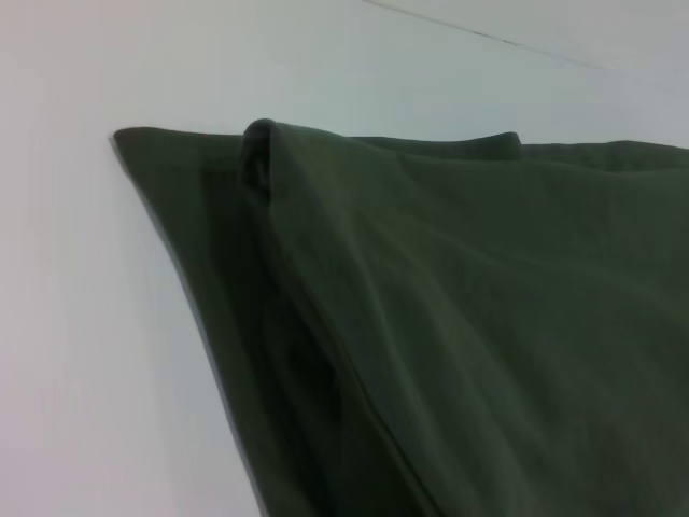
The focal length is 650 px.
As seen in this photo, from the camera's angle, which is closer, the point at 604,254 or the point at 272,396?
the point at 272,396

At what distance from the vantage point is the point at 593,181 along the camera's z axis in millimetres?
413

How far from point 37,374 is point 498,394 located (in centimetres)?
17.2

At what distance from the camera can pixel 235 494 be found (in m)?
0.201

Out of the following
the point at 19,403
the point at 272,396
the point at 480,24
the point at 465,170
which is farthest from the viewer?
the point at 480,24

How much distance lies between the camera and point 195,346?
222 millimetres

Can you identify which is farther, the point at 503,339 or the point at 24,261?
the point at 503,339

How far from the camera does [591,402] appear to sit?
29.2 cm

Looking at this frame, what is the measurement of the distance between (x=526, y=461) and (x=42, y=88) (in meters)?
0.234

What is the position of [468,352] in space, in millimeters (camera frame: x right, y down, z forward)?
(54, 37, 272)

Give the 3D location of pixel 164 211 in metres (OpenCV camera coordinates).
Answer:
(-0.065, -0.019, 0.246)

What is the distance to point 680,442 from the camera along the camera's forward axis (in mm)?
310

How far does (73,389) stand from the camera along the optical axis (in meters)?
0.195

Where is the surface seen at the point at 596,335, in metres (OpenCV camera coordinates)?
(0.128, 0.036, 0.326)

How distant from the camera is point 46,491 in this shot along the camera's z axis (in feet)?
0.580

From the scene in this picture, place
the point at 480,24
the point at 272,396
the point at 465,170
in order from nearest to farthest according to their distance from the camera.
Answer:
1. the point at 272,396
2. the point at 465,170
3. the point at 480,24

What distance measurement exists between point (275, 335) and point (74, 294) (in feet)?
0.227

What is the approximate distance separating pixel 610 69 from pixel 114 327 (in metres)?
0.513

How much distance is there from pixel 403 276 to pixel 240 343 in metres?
0.076

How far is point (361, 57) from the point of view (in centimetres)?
38.0

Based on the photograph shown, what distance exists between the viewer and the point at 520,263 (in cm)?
32.9

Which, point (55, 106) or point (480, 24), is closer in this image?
point (55, 106)

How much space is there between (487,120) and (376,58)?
8.1 cm
